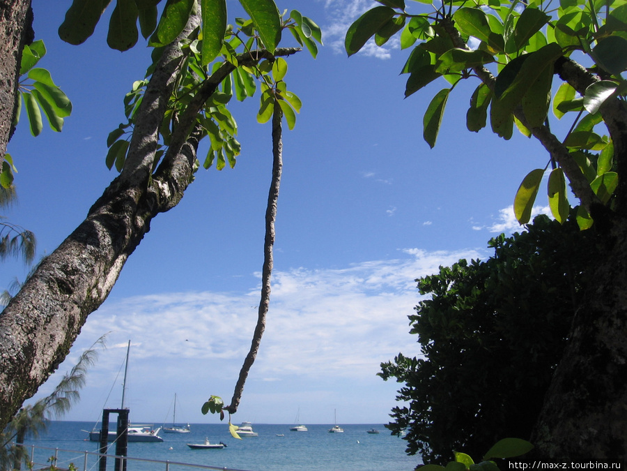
[request] Looking at this picture, how long is the tree branch at pixel (x=266, y=257)? (in feet) Number only.
[reply] 5.4
[request] Find the depth of the tree branch at pixel (x=266, y=257). (in feet) Number only.
[reply] 9.8
[request] With the gripper opened to 0.1 ft, will the tree branch at pixel (x=266, y=257) fit between the fingers? True or false?
[reply] False
